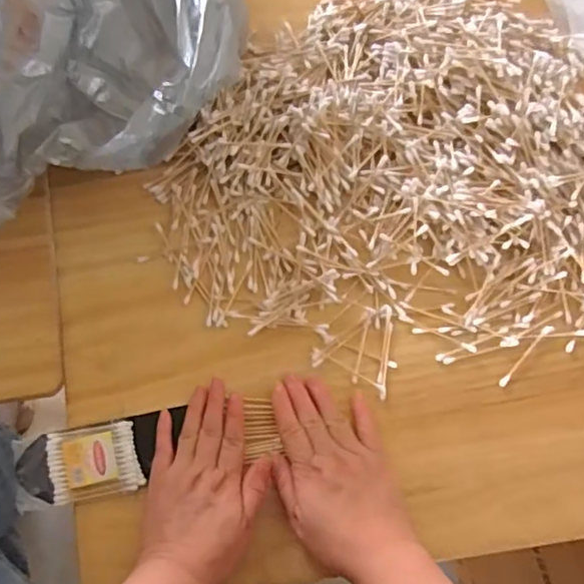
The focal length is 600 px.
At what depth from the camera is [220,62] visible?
1.433 ft

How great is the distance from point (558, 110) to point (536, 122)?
23 mm

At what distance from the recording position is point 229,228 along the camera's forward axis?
56.5 cm

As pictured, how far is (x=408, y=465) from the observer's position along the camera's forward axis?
534 mm

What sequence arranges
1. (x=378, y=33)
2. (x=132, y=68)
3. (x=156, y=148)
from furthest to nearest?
(x=378, y=33) > (x=132, y=68) > (x=156, y=148)

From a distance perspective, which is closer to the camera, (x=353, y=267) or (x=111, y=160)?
(x=111, y=160)

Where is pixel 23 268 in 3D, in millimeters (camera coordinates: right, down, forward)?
(-244, -21, 507)

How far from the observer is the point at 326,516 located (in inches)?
18.41

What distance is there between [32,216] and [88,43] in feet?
0.52

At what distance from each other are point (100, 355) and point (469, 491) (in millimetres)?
338

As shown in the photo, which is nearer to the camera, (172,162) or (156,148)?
(156,148)

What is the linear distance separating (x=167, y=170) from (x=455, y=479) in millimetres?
382

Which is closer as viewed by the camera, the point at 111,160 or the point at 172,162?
the point at 111,160

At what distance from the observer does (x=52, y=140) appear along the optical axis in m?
0.46

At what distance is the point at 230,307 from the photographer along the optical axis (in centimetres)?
54.2

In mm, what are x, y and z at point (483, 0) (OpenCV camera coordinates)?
(186, -295, 654)

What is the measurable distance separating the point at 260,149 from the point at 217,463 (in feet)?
0.95

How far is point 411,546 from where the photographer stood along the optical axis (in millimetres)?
451

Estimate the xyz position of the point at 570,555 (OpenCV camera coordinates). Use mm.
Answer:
(298, 291, 707)

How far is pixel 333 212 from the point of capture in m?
0.57

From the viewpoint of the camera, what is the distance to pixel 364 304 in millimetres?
569

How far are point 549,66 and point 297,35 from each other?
0.24 metres

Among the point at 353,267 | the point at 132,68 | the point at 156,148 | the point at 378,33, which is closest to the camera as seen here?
the point at 156,148
